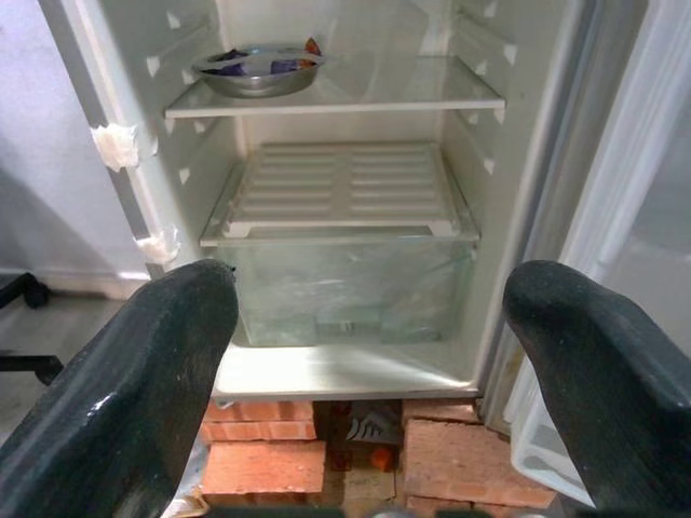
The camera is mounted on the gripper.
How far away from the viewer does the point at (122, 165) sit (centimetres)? That's 43.0 cm.
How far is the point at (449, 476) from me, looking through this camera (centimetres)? 62.7 cm, roughly.
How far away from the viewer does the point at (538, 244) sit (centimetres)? I'd estimate 44.4 cm.
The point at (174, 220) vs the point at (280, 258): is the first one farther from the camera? nope
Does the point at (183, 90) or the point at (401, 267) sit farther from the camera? the point at (401, 267)
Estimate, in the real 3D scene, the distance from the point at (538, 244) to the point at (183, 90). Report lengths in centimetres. roughly 44.5 cm
